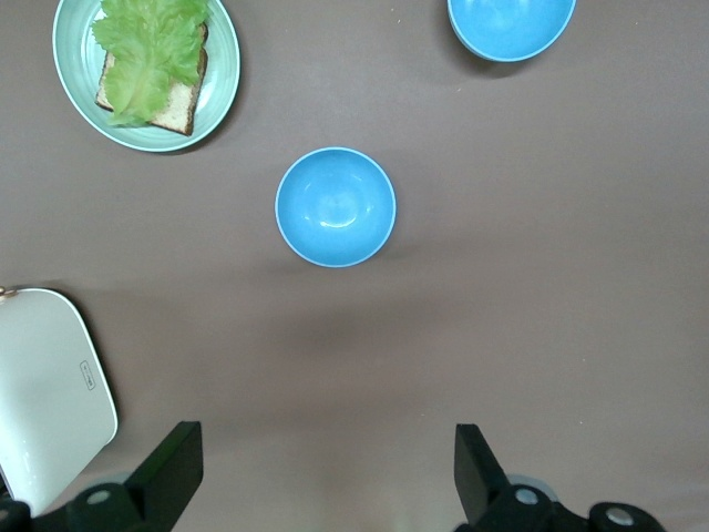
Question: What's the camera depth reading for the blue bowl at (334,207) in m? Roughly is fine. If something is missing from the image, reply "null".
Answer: about 0.51 metres

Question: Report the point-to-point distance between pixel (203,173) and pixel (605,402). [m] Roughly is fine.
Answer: about 0.63 metres

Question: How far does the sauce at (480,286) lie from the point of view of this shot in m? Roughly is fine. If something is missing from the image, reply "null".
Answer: null

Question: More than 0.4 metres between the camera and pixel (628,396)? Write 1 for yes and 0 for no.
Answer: 1

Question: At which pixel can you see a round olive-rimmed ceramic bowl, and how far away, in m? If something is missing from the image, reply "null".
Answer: null

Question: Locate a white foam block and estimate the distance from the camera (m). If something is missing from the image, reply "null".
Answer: null

